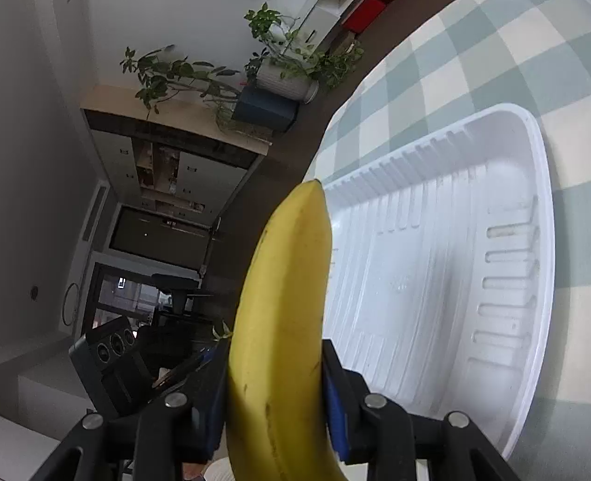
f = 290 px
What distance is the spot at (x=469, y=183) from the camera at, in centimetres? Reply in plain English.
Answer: The depth of the spot at (x=469, y=183) is 17.7 centimeters.
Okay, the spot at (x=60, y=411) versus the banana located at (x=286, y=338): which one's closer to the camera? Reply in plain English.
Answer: Of the spot at (x=60, y=411) and the banana located at (x=286, y=338), nearest the camera position is the banana located at (x=286, y=338).
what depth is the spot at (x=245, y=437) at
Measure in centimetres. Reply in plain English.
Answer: From where the picture was taken, the spot at (x=245, y=437) is about 7.5 centimeters away.
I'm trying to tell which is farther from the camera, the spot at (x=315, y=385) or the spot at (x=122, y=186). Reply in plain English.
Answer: From the camera's viewpoint, the farther of the spot at (x=315, y=385) and the spot at (x=122, y=186) is the spot at (x=122, y=186).
